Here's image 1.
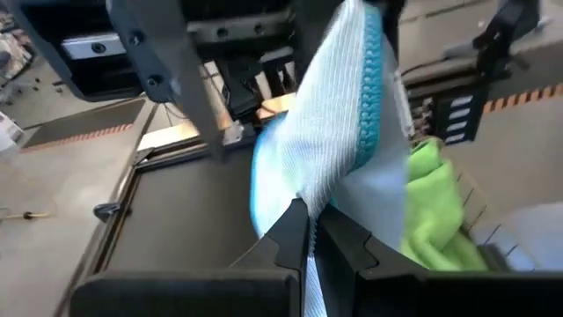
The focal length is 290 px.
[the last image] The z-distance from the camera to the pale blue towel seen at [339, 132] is 9 centimetres.
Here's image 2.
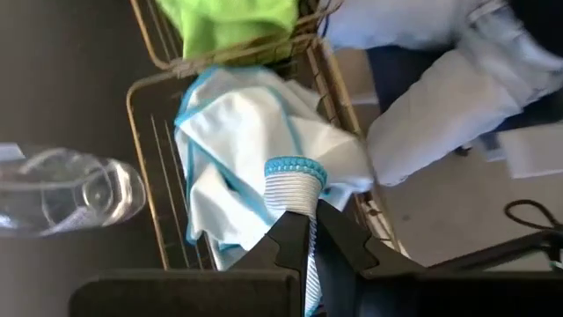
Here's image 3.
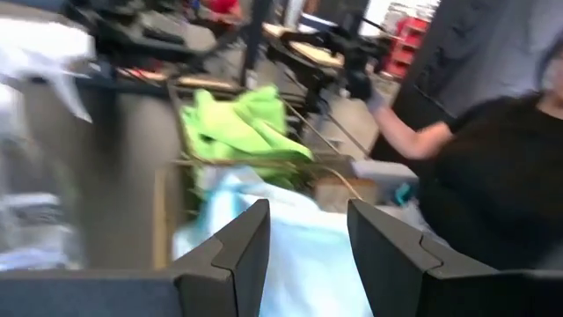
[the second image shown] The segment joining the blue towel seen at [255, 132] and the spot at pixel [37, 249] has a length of 36 centimetres.
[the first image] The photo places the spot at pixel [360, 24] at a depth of 9 centimetres.
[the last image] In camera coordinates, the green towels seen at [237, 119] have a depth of 45 centimetres.
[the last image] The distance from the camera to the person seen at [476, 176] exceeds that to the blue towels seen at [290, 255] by 48 centimetres.
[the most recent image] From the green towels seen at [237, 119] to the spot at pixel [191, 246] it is 22 centimetres.
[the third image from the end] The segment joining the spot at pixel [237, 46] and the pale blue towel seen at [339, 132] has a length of 10 centimetres.
